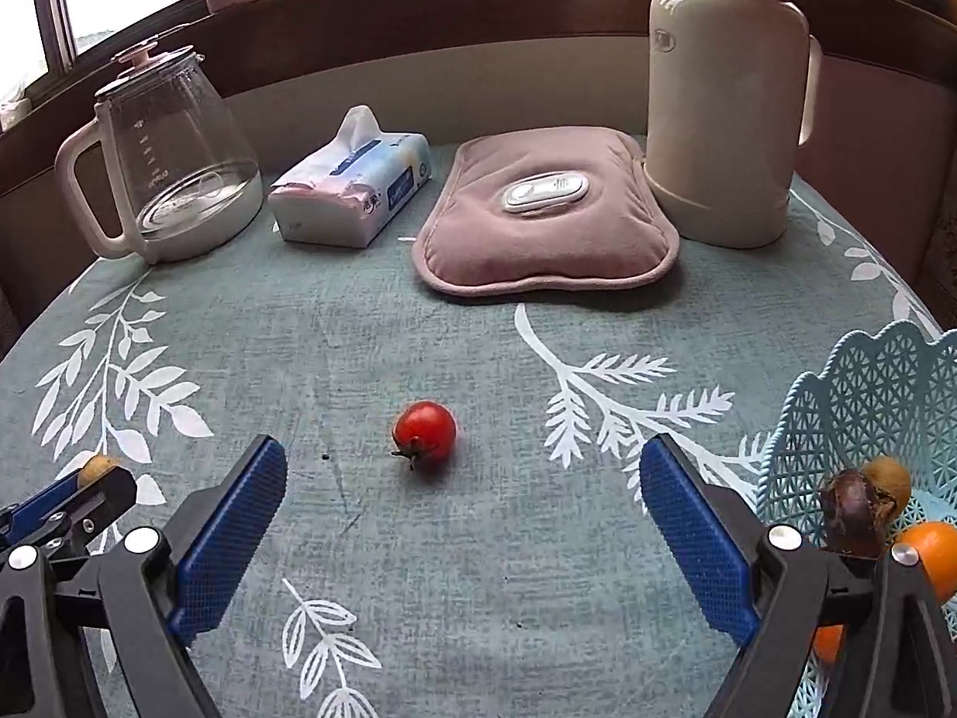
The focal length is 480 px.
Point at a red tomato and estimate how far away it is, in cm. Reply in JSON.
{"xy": [424, 432], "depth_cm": 20.1}
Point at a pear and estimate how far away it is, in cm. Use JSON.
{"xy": [98, 469], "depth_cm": 15.5}
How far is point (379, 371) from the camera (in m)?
0.259
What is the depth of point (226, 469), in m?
0.218
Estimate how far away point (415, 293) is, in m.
0.306
